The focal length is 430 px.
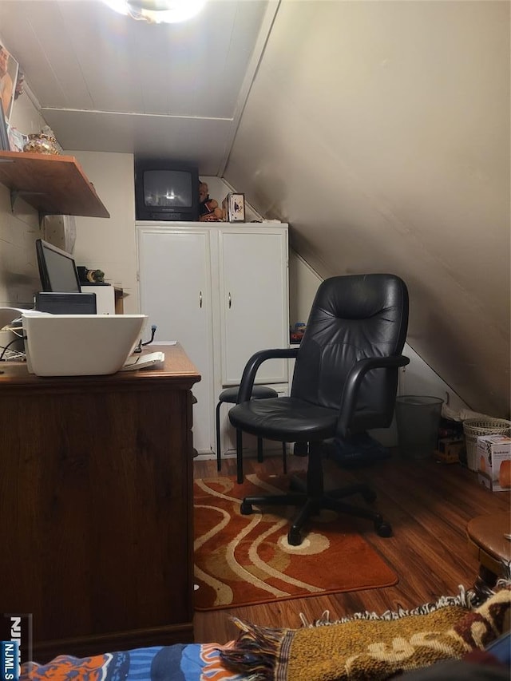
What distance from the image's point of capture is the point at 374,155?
5.89 ft

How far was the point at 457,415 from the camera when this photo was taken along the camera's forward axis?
2828 mm

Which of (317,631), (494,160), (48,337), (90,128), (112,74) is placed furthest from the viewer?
(90,128)

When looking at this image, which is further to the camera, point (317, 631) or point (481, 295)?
point (481, 295)

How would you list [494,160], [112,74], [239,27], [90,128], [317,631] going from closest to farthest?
1. [317,631]
2. [494,160]
3. [239,27]
4. [112,74]
5. [90,128]

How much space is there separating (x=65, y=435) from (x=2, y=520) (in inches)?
10.3

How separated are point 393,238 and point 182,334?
1460 mm

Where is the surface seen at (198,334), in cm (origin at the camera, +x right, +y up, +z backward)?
(-39, 4, -289)

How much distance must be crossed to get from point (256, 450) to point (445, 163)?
214 cm

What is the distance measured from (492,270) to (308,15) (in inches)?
47.4

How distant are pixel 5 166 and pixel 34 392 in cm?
93

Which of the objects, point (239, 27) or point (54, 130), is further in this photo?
point (54, 130)

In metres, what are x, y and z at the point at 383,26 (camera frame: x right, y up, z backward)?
(0.40, 0.97, -1.32)

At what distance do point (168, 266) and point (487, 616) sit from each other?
8.42 feet

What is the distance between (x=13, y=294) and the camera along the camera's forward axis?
182cm

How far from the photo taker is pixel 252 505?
212 centimetres

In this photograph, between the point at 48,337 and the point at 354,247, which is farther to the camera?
the point at 354,247

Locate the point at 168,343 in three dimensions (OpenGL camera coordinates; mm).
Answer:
(-435, -16, -2141)

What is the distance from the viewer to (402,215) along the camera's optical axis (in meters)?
1.97

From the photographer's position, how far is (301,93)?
185cm

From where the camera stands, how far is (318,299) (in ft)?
7.54

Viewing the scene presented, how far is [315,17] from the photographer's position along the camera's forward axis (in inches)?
58.9

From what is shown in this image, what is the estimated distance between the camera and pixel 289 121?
208 cm
